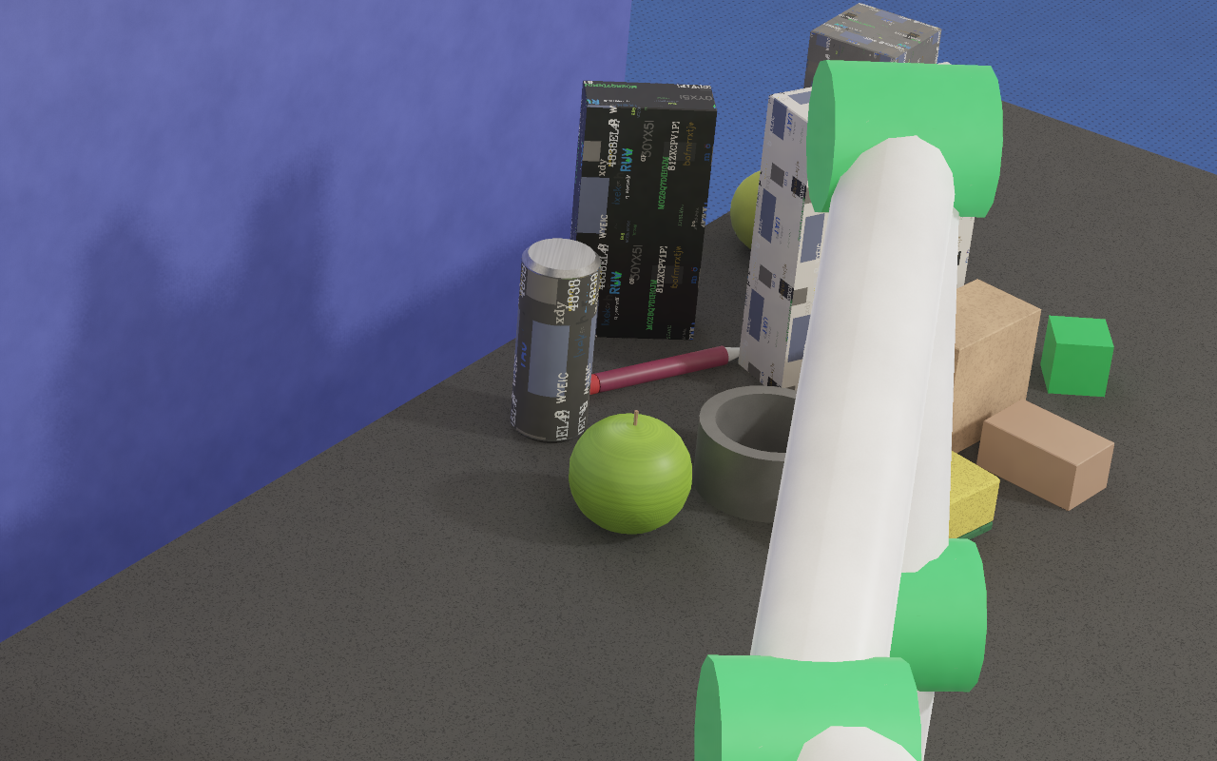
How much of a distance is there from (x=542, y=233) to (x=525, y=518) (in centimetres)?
90.0

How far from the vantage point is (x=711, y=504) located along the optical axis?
1936 millimetres

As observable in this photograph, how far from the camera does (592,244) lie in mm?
2081

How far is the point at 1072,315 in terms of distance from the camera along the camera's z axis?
2.208 metres

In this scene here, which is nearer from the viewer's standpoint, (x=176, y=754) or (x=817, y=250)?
(x=176, y=754)

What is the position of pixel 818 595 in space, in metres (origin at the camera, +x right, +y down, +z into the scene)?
(0.094, 0.097, 1.314)

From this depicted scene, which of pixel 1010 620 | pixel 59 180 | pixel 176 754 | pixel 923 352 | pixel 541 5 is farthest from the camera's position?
pixel 541 5

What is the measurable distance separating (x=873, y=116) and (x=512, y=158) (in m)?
1.211

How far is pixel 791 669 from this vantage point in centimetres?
128.2

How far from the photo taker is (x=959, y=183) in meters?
1.508

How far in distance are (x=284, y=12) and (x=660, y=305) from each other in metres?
0.437

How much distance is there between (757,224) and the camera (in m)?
2.042

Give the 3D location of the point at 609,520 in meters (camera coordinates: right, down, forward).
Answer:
(0.001, 0.090, 1.868)

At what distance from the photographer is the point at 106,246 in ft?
7.370

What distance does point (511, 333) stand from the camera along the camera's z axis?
9.158 feet

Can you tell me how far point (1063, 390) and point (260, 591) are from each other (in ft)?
2.063

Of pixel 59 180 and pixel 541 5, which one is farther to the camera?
pixel 541 5
